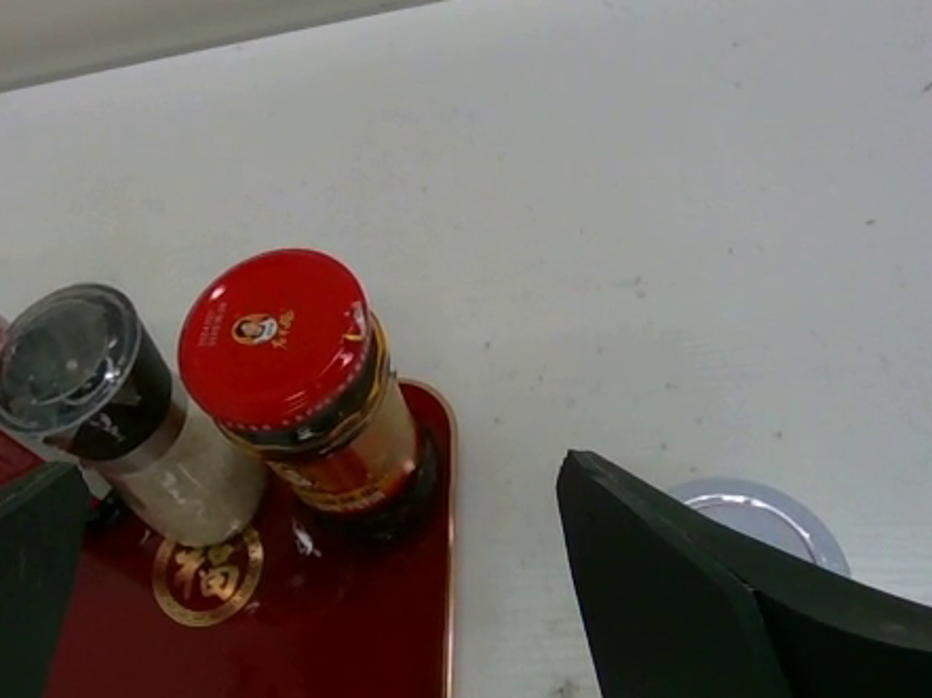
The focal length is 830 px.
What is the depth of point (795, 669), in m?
0.07
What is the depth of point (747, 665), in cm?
7.9
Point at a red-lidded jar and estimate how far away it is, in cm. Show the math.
Location: (285, 355)
Endpoints: (260, 454), (382, 332)
Size in pixels = √((382 − 260)² + (454 − 332)²) = 173 px
Real size ≈ 5.7 cm
Distance = focal length × real size / size in pixels = 830 × 5.7 / 173 = 27.3 cm
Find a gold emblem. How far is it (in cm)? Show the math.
Location: (205, 587)
Endpoints: (204, 547), (216, 622)
Size in pixels = √((216 − 204)² + (622 − 547)²) = 76 px
Real size ≈ 3.5 cm
Distance = focal length × real size / size in pixels = 830 × 3.5 / 76 = 38.2 cm
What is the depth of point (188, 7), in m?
0.61
